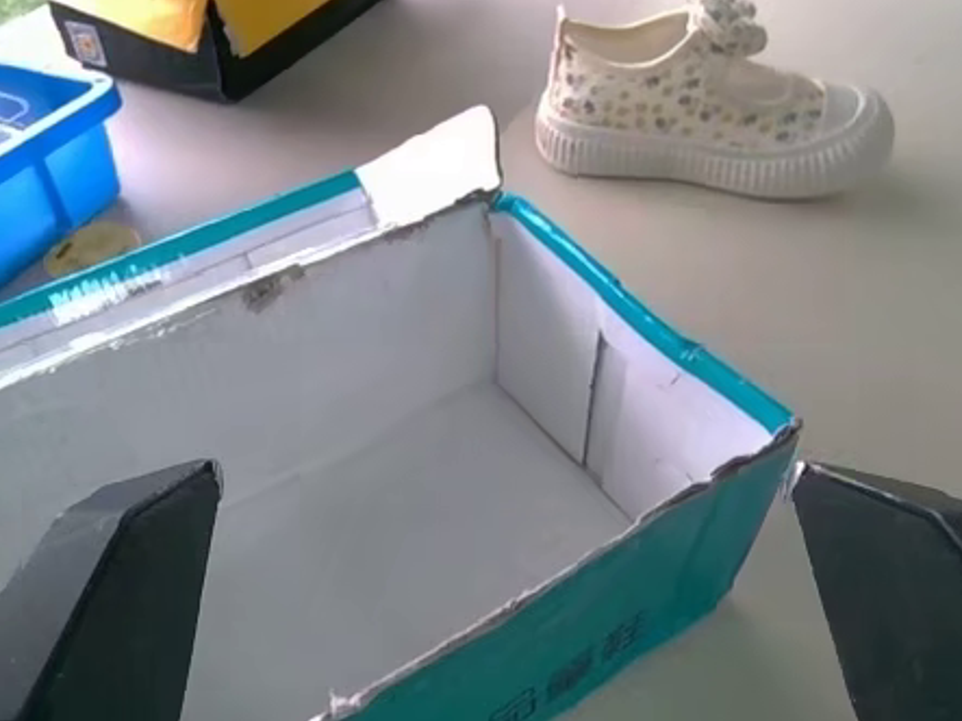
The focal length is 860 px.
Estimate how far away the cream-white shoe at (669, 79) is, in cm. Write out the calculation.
Actual span ≈ 15.5 cm
Opposite edges: (552, 65), (886, 106)
Span in the image = sqrt((886 - 552)^2 + (106 - 65)^2) = 337 px
Distance from the camera = focal length * actual span / span in the image = 860 * 15.5 / 337 = 39.6 cm
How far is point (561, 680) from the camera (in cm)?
22.8
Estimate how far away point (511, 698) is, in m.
0.21
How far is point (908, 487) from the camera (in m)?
0.09
